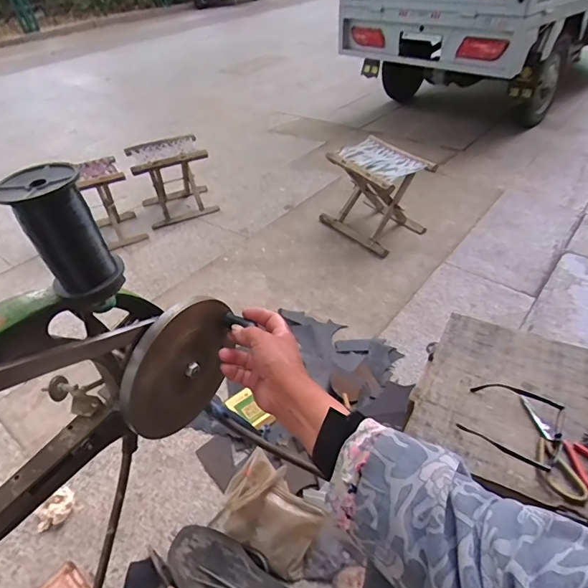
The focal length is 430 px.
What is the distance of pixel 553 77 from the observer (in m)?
1.532

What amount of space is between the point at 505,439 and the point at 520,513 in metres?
0.427

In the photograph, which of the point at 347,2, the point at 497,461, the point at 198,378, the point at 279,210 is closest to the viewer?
the point at 198,378

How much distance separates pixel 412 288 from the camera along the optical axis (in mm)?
1258

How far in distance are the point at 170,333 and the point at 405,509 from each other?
283 mm

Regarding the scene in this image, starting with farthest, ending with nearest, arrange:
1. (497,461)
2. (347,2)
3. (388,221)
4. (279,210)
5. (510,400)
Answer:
(347,2), (279,210), (388,221), (510,400), (497,461)

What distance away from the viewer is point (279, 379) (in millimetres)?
428

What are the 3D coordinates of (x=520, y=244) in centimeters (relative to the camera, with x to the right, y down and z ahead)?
(69.8, -15.3, 132.4)

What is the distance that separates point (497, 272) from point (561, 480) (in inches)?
29.65

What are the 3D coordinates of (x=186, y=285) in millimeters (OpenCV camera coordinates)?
(-314, -24, 1255)

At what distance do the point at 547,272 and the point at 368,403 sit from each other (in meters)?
0.689

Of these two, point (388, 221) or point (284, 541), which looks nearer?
point (284, 541)

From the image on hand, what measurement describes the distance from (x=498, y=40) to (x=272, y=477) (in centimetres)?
140.7

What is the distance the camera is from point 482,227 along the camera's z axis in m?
1.364

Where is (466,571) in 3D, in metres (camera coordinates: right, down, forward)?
(0.117, 0.188, 0.292)

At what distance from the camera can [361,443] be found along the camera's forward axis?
14.69 inches

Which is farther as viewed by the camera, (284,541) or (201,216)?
(201,216)

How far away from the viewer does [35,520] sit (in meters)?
0.836

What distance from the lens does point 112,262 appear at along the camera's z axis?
1.219 ft

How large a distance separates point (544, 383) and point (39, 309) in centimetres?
77.3

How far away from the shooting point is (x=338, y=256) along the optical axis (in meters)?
1.372

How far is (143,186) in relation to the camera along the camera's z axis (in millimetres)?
1829

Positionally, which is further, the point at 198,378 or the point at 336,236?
the point at 336,236
